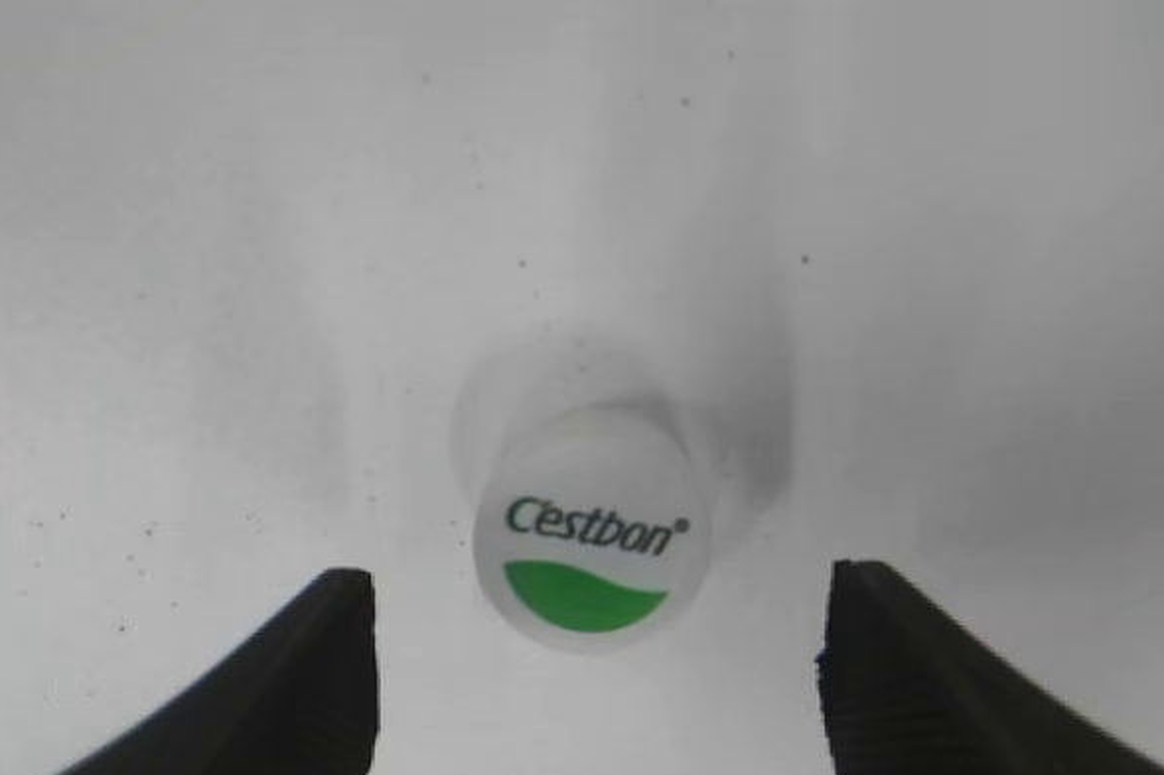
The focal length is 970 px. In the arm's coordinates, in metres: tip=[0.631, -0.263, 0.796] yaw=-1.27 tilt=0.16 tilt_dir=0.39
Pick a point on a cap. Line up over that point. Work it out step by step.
Cap: pixel (586, 531)
Going straight down, the gripper lands at: (607, 639)
Gap right in the image: about -0.003 m
Gap up in the image: about 0.015 m
Image right, in the arm's axes = (cos(yaw), sin(yaw)) = (cos(-1.27), sin(-1.27)) = (0.296, -0.955)
Image up, in the arm's axes = (-sin(yaw), cos(yaw)) = (0.955, 0.296)
Move = gap right * image right + gap up * image up = -0.003 * (0.296, -0.955) + 0.015 * (0.955, 0.296) = (0.013, 0.007) m
Target = tip + move = (0.631, -0.263) + (0.013, 0.007) = (0.644, -0.256) m
Length of the move = sqrt(0.013^2 + 0.007^2) = 0.015 m
Lined up before moving (within 0.02 m)? 0.015 < 0.02, so yes
